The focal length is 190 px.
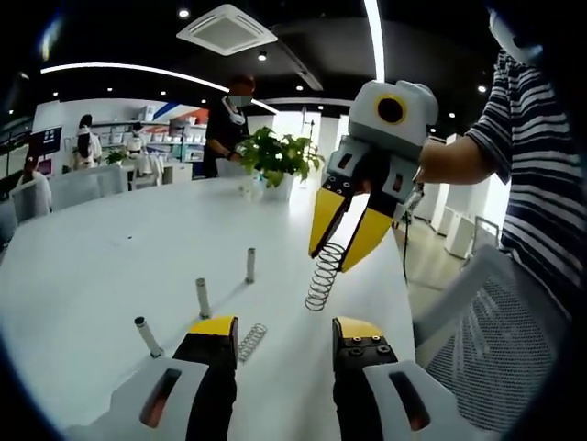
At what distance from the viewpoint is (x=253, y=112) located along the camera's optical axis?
5562mm

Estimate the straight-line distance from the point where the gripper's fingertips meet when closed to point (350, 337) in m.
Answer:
0.04

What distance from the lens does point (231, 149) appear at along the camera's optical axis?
1.35 m

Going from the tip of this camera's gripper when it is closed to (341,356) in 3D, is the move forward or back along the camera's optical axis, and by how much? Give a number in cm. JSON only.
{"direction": "back", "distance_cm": 4.7}

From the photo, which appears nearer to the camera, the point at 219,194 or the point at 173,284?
the point at 173,284

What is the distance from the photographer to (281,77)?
3746 mm

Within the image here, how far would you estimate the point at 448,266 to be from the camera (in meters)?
2.34

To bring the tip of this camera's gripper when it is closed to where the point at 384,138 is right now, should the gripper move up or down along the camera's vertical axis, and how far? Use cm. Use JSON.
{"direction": "up", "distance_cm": 14.1}

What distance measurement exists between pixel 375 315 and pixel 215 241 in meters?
0.35

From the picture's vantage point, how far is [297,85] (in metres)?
4.16

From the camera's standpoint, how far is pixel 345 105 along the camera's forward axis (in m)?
4.36

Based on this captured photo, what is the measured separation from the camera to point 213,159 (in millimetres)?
1354

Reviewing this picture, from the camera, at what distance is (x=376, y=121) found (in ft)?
0.46

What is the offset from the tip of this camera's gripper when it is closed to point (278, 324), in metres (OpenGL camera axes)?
(-0.018, -0.062, -0.106)

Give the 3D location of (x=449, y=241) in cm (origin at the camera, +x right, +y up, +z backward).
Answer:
(325.7, -26.5, -296.1)

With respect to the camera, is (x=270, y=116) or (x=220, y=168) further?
(x=270, y=116)

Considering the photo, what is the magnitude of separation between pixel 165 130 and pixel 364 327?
5.25 m

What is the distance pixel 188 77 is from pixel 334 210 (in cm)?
508.8

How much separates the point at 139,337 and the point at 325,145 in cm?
568.7

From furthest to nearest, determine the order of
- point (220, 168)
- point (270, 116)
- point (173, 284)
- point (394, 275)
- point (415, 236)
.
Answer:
point (270, 116), point (415, 236), point (220, 168), point (394, 275), point (173, 284)

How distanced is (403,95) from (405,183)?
0.254ft

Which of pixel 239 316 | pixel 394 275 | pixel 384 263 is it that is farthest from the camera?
pixel 384 263

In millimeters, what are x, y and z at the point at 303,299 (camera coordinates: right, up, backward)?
(19, -105, -275)

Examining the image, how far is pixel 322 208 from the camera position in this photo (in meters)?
0.13

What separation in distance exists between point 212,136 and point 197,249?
4.031 ft

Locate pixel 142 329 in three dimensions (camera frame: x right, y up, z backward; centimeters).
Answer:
(-13.1, -9.0, -11.8)

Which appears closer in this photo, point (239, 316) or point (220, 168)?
point (239, 316)
